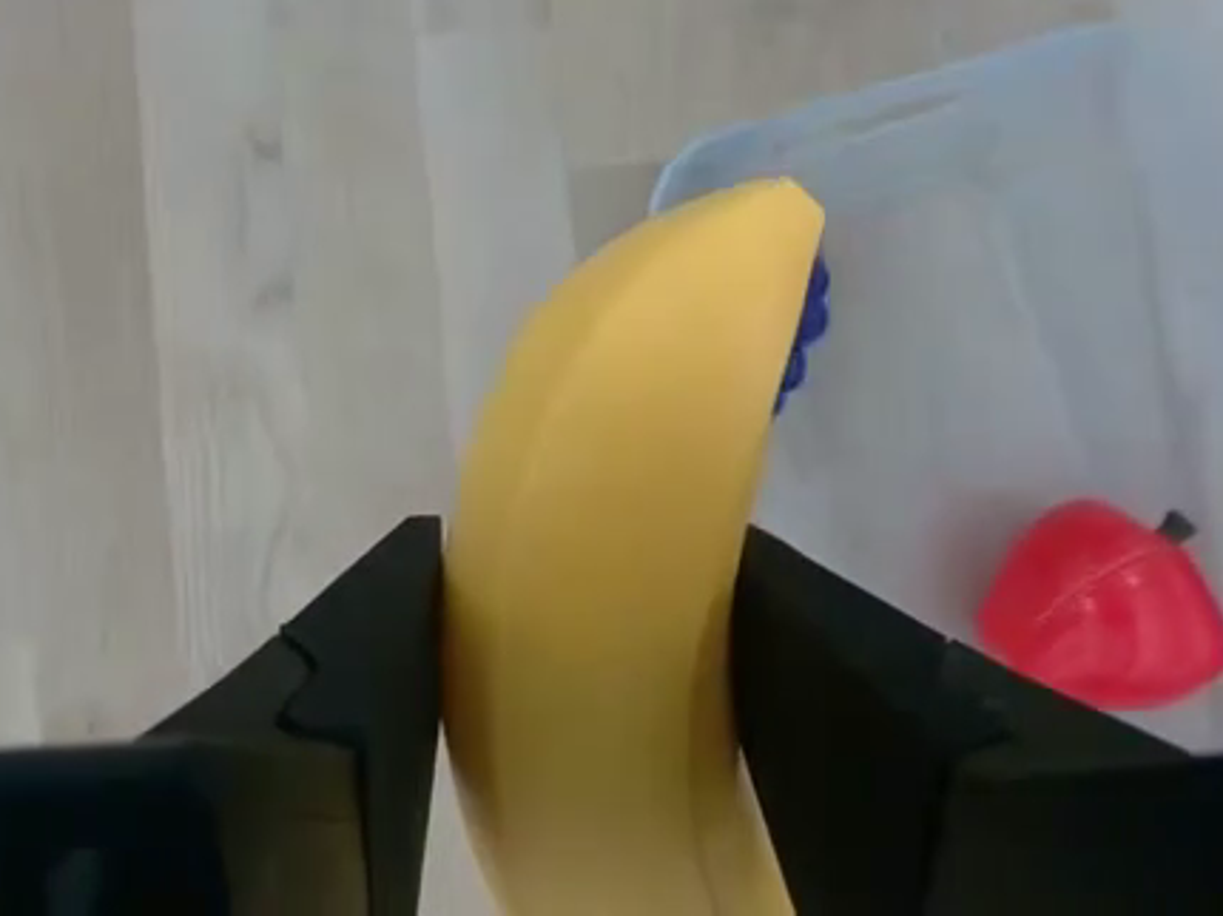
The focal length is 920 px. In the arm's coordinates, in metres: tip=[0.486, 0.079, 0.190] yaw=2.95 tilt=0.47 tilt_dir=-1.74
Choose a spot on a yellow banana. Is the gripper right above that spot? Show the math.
Yellow banana: pixel (624, 519)
Where the gripper would land: (599, 573)
Offset right in the image ≈ 0.001 m
Offset up in the image ≈ 0.006 m
Image right, in the arm's axes = (cos(yaw), sin(yaw)) = (cos(2.95), sin(2.95)) = (-0.982, 0.190)
Image up, in the arm's axes = (-sin(yaw), cos(yaw)) = (-0.190, -0.982)
Move = offset right · image right + offset up · image up = 0.001 · (-0.982, 0.190) + 0.006 · (-0.190, -0.982) = (-0.002, -0.006) m
Target = tip + move = (0.486, 0.079) + (-0.002, -0.006) = (0.484, 0.073) m
Distance to move = √((-0.002)² + (-0.006)²) = 0.006 m
Lined up (within 0.02 m)? 0.006 < 0.02, so yes
